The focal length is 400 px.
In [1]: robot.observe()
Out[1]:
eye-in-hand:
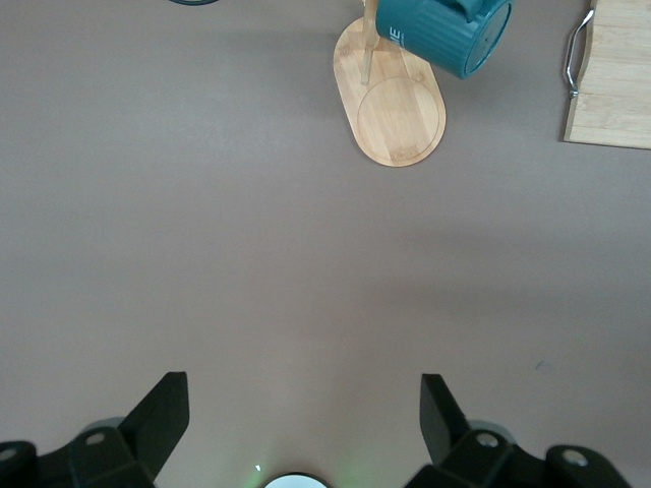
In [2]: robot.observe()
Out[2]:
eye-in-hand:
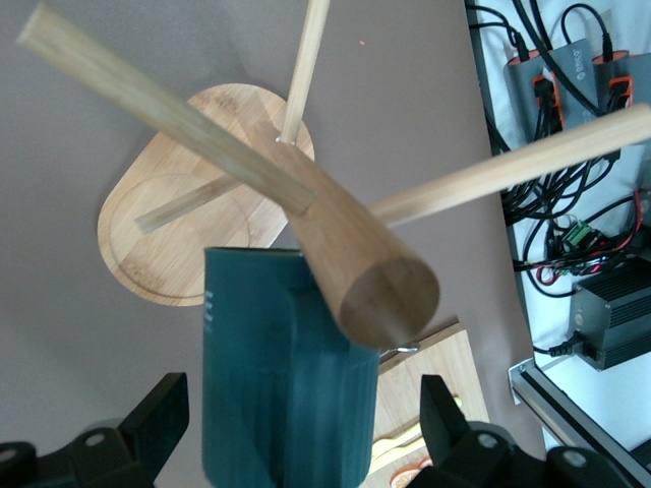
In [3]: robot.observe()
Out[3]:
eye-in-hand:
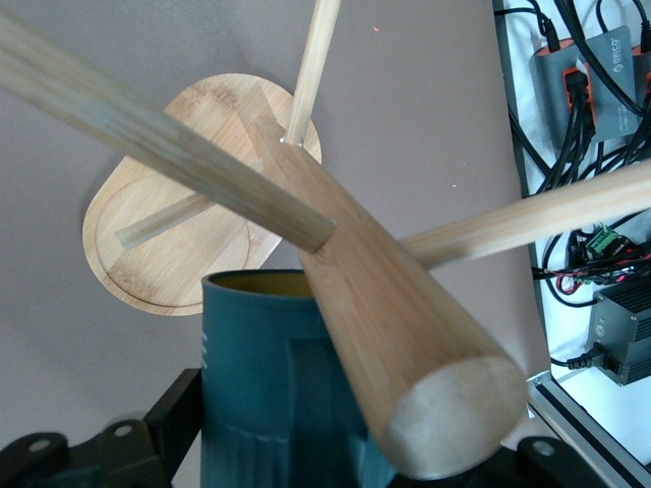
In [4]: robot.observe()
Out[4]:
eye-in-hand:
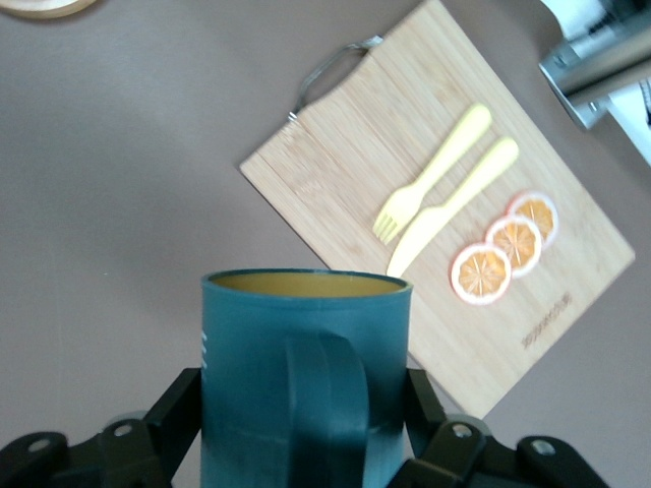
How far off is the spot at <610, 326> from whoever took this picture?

41.7 cm

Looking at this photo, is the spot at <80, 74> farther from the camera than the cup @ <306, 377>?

yes

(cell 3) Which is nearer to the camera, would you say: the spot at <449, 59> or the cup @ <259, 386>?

the cup @ <259, 386>

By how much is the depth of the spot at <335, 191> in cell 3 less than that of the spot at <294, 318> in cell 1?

53.6 cm

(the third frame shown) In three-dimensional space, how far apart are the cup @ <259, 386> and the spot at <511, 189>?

36.4 cm

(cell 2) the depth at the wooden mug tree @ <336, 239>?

9.6 cm

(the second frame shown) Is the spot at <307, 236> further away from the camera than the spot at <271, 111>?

no

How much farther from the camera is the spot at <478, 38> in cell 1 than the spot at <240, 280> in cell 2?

18.4 cm

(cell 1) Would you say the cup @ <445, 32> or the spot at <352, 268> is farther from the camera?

the spot at <352, 268>

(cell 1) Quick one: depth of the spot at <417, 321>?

64.5 cm

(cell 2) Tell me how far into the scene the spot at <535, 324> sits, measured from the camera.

54.6 cm

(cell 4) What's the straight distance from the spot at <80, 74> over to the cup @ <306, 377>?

34.9 cm

